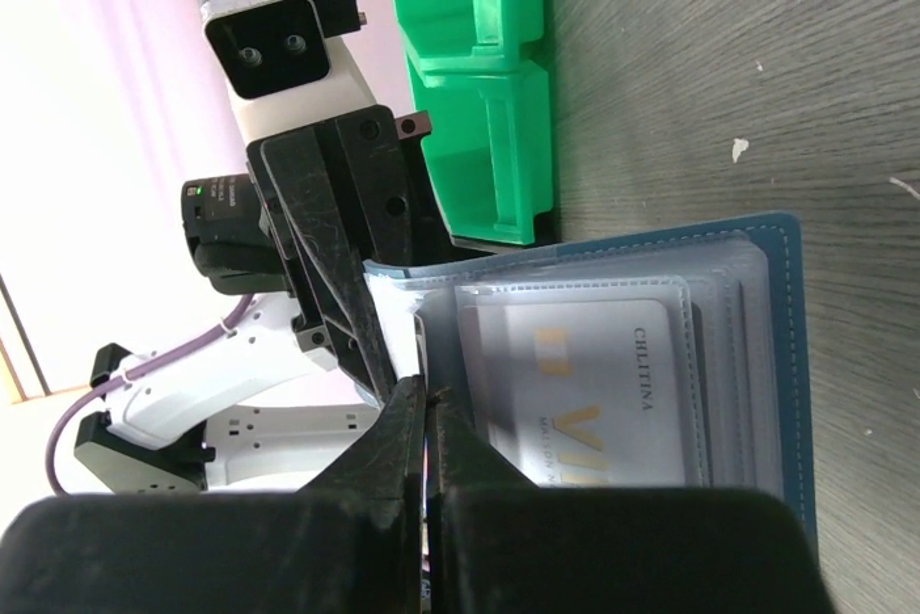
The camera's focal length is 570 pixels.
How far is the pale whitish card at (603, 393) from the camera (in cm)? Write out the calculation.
Physical size ≈ 4.7 cm
Edge pixels: (474, 399), (677, 391)
Size in the image = √((677 - 474)² + (399 - 391)²) = 203 px
Depth = focal length · physical size / size in the image = 570 · 4.7 / 203 = 13.2 cm
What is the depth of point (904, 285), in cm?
13.7
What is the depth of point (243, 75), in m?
0.224
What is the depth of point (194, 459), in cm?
46.5
